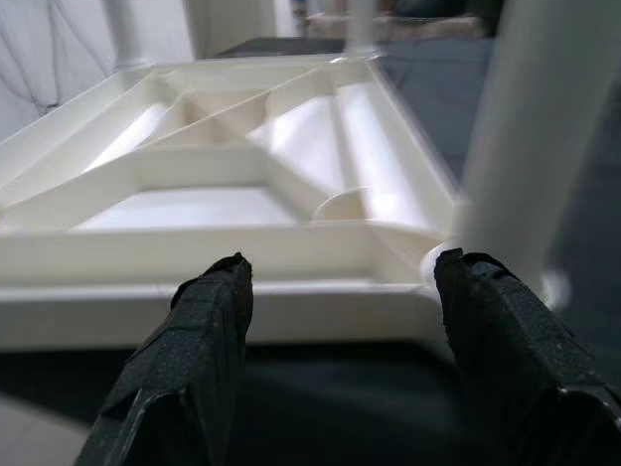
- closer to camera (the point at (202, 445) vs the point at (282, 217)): point at (202, 445)
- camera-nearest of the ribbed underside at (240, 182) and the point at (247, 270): point at (247, 270)
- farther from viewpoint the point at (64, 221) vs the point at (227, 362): point at (64, 221)
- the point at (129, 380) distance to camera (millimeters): 61
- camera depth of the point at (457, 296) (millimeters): 89
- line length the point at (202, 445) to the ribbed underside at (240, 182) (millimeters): 199
